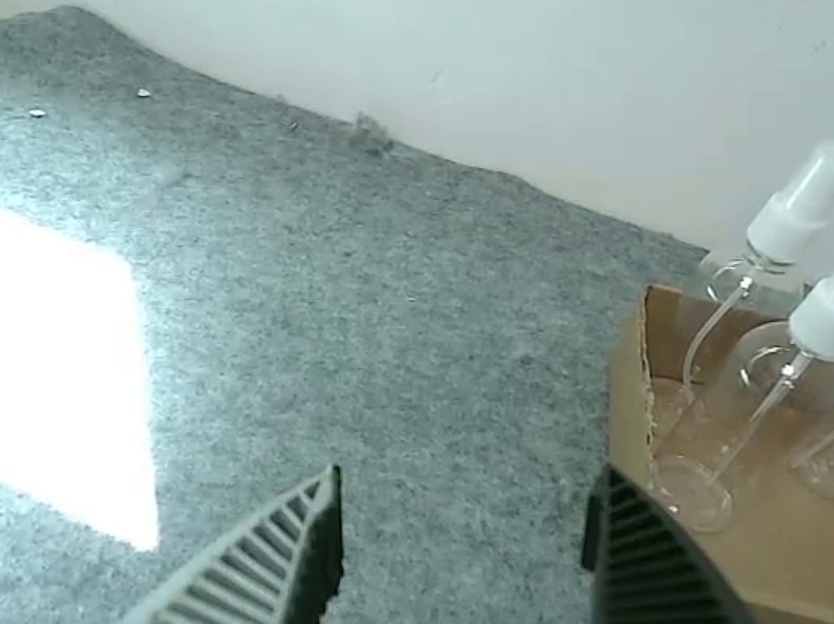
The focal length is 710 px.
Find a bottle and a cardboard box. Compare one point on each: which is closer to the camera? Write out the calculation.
Bottle: at (789, 373), depth: about 25.1 cm
Cardboard box: at (826, 574), depth: about 30.8 cm
Depths: 25.1 < 30.8
Closer: bottle
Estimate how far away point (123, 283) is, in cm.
36.5
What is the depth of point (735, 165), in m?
0.436
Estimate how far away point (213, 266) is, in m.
0.385
